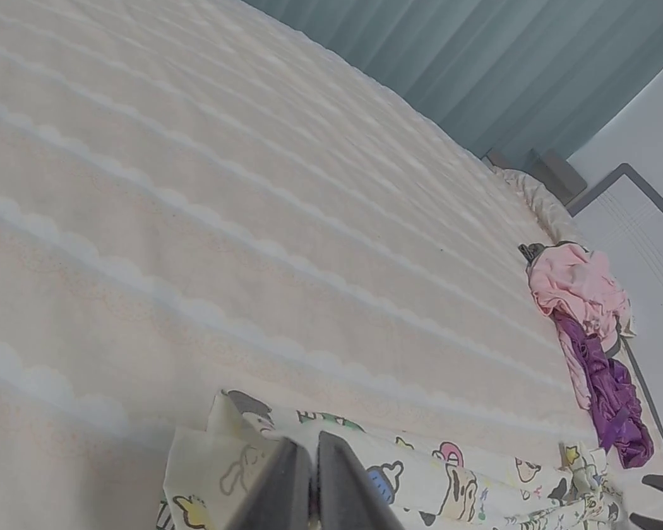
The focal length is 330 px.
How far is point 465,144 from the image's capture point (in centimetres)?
146.6

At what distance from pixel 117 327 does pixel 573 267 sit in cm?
79.1

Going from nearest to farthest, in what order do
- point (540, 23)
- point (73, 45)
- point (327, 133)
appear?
point (73, 45) < point (327, 133) < point (540, 23)

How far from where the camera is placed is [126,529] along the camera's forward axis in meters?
0.100

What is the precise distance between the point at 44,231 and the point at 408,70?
140.9 cm

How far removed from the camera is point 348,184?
398 millimetres

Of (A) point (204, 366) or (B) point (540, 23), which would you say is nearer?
(A) point (204, 366)

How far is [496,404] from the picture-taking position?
0.305 meters

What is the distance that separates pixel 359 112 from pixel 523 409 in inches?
22.78

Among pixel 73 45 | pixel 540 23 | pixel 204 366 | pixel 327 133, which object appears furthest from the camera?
pixel 540 23

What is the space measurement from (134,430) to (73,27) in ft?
1.549

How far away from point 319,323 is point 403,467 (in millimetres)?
141

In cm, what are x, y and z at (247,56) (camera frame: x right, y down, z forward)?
(-14.0, -35.9, 49.4)

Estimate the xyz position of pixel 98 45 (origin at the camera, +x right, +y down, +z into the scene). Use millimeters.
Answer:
(-271, -263, 288)

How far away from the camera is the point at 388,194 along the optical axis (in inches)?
17.62

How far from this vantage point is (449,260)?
1.424 feet

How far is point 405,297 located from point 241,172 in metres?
0.198

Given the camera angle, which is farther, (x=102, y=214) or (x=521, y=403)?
(x=521, y=403)

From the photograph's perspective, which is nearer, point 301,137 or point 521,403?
point 521,403

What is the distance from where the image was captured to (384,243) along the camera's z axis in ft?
1.184

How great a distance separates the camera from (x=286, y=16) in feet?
3.503

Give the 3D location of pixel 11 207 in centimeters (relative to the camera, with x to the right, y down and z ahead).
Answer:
(-19.4, -3.6, 14.5)

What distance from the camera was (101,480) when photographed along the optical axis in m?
0.107
